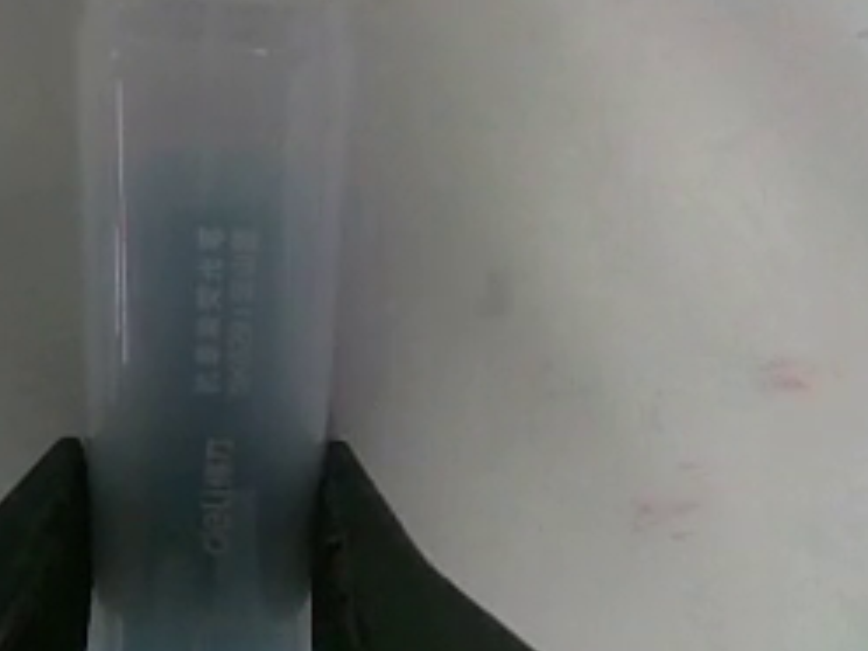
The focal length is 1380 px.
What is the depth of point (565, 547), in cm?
15.6
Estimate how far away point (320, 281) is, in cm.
12.8
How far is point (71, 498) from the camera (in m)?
0.127
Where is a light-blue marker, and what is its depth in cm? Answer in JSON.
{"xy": [215, 211], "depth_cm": 12.2}
